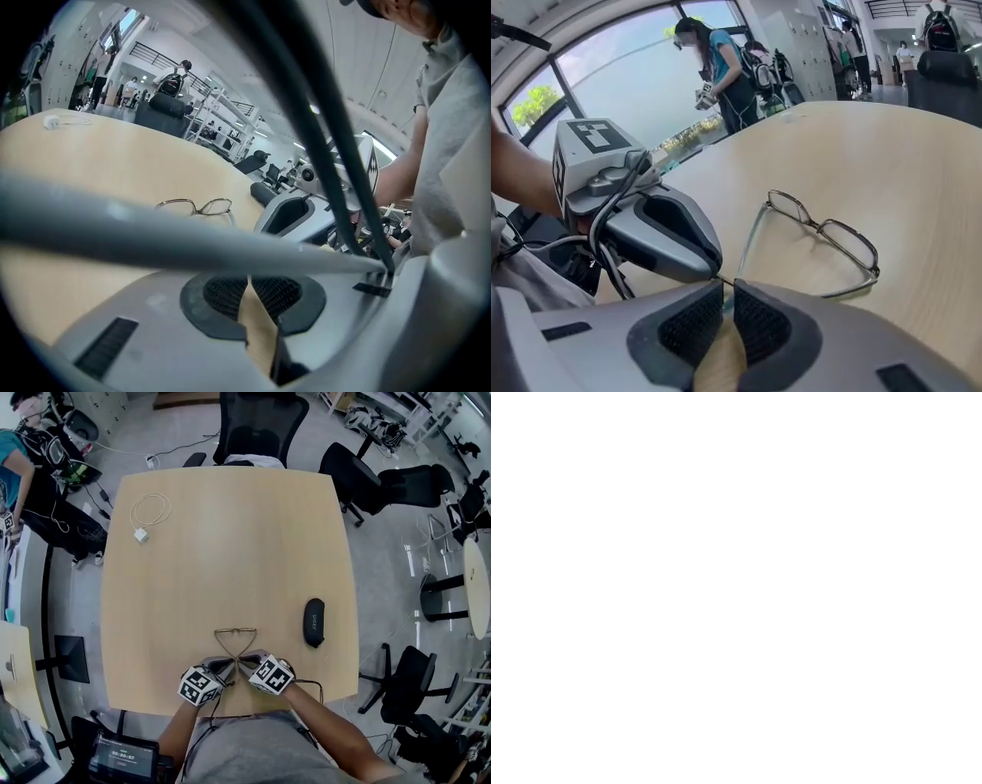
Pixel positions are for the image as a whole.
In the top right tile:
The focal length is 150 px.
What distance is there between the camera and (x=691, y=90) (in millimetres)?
1805

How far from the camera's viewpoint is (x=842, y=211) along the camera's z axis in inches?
6.23

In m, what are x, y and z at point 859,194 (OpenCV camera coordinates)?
(0.160, -0.005, 0.168)

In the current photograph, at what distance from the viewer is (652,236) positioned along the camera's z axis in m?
0.108

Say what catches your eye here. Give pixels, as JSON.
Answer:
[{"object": "pale wooden table", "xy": [928, 179]}]

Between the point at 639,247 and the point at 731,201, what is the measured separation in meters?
0.167

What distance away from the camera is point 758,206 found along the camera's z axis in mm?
215

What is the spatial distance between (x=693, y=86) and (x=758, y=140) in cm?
201.7

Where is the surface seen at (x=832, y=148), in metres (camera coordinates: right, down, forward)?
(0.192, -0.097, 0.272)

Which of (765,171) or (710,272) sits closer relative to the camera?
(710,272)

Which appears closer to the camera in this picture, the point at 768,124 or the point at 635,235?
the point at 635,235

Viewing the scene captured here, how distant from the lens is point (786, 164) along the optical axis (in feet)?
0.925

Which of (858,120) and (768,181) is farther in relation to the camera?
(858,120)

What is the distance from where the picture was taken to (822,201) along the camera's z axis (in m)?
0.181

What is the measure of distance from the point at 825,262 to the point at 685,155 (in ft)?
7.426

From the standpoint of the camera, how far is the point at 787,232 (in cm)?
16.0

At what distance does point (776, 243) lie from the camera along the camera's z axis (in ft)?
0.508

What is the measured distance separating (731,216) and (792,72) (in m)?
2.448
